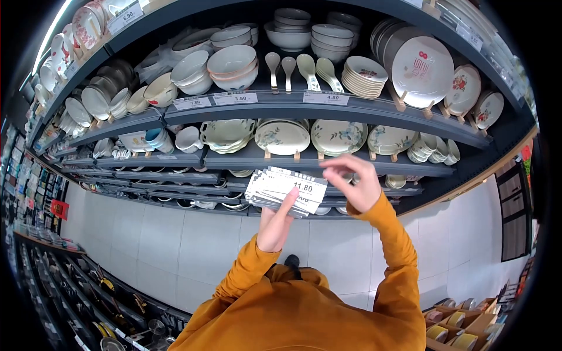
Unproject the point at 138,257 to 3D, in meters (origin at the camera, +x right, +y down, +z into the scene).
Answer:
(-1.569, 0.929, 1.551)

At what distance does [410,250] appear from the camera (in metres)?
0.286

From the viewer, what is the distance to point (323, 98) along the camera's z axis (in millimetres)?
346

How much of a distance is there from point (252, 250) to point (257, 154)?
0.410 metres

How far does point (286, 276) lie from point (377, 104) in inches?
22.79

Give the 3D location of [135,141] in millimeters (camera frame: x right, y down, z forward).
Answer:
(-657, -182, 675)

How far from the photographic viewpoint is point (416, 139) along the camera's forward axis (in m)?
0.500

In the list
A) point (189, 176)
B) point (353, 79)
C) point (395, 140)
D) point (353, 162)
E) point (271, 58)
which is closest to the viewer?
point (353, 162)

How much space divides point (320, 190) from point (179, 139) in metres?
0.626

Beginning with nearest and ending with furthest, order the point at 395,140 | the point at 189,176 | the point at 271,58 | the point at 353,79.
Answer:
the point at 353,79 < the point at 271,58 < the point at 395,140 < the point at 189,176

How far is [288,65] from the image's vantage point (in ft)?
1.303

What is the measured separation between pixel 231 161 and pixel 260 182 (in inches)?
16.46

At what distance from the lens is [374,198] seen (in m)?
0.255

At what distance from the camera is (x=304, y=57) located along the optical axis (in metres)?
0.370

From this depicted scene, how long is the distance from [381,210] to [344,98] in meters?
0.241

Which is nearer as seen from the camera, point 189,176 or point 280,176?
point 280,176

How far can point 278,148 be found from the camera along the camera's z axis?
63.1 centimetres

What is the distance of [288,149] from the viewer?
0.617 meters

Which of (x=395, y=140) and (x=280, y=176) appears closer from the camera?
(x=280, y=176)

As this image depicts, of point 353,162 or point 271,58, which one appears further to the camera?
point 271,58

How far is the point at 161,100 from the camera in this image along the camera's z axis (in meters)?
0.372

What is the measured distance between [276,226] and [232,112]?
0.467m

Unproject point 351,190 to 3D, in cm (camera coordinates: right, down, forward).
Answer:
(12.7, 1.8, 26.3)
